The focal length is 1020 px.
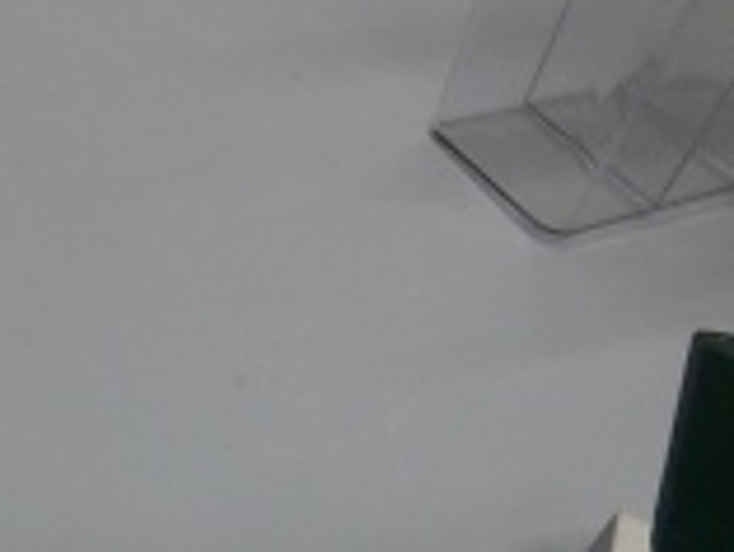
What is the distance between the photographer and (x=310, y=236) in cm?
28.3

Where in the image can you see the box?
(680, 39)

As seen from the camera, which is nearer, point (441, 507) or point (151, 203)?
point (441, 507)

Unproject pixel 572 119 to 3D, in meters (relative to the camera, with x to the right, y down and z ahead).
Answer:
(0.057, -0.045, 0.322)

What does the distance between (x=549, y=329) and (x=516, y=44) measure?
0.10 metres

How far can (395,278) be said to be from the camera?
0.28m

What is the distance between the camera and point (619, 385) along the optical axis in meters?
0.27

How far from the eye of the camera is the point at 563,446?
9.93 inches

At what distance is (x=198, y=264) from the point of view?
262 mm

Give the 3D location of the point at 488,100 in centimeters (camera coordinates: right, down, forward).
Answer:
(3.6, -5.4, 34.1)

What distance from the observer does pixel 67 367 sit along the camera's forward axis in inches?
8.79

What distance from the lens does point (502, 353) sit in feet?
0.89

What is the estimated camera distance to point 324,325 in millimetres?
259

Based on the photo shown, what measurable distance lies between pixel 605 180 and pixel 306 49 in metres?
0.11

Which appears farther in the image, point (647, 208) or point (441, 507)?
point (647, 208)

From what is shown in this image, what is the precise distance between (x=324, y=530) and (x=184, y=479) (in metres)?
0.03

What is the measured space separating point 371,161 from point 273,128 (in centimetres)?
3.1

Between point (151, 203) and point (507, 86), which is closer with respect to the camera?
point (151, 203)
